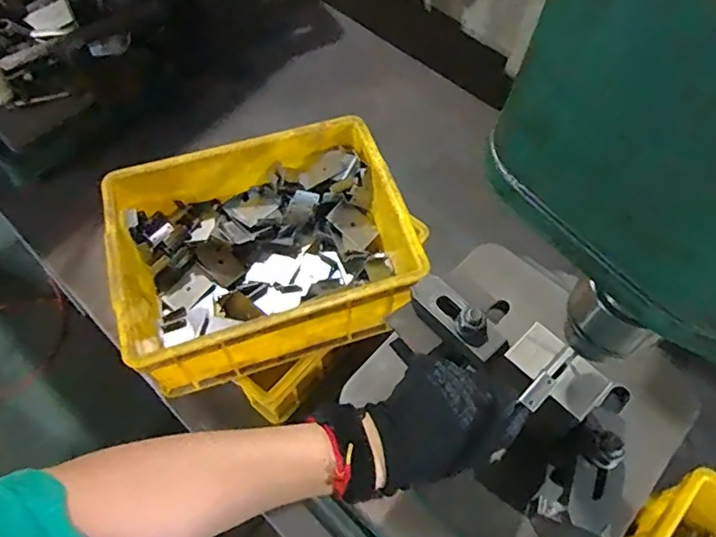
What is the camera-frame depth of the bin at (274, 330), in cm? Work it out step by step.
Edge pixels: (111, 301), (423, 226)
True size across the line of sight ≈ 39.8 cm
Size in pixels = √((423 − 111)² + (301 − 226)²) = 321 px
Focal length ≈ 560 px
Distance = focal length × true size / size in pixels = 560 × 39.8 / 321 = 69.4 cm
